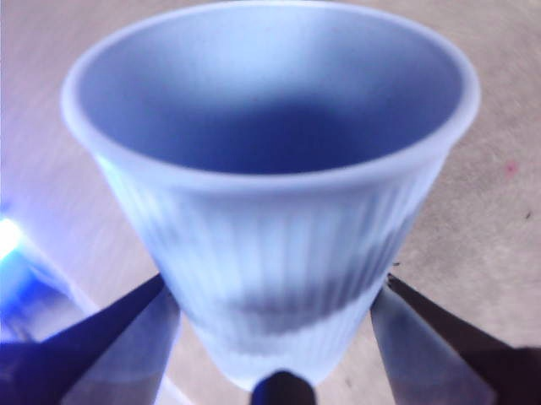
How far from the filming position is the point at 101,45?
90 millimetres

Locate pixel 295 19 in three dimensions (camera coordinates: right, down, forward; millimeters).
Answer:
(5, -52, 108)

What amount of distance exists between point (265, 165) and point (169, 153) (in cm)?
3.7

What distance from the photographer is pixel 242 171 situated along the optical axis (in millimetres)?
137

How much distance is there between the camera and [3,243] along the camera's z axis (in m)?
0.190

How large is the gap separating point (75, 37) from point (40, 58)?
0.019m

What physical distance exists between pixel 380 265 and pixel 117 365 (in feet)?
0.218

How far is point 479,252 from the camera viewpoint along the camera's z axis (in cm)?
25.6

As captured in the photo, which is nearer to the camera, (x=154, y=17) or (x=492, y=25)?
(x=154, y=17)

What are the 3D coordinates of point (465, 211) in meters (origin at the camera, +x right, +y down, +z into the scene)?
(0.121, 0.007, 0.246)

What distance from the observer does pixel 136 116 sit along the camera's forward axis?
9.9 centimetres

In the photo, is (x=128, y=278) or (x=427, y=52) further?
(x=128, y=278)

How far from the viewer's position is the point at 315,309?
3.47 inches

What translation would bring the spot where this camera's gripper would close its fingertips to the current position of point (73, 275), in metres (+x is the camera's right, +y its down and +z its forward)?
(-0.106, 0.013, 0.067)

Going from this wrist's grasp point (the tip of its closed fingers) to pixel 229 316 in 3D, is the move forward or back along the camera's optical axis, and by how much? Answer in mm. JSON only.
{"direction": "back", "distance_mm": 43}

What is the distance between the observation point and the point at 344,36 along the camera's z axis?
0.108 metres

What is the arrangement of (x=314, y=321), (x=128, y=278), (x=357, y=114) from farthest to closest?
(x=128, y=278) > (x=357, y=114) > (x=314, y=321)

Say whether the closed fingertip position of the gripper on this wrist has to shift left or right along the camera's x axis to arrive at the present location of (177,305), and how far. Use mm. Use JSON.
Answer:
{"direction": "left", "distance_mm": 31}

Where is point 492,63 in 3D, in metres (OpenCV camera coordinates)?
(0.129, -0.083, 0.230)

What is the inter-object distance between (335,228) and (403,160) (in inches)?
0.64

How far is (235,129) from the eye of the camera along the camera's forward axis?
12.7cm

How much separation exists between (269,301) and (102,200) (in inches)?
5.73

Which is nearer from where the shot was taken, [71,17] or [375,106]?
[375,106]

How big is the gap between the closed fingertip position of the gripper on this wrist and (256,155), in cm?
4.3

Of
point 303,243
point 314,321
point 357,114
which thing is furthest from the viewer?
point 357,114

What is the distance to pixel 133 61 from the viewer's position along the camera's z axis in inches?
3.83
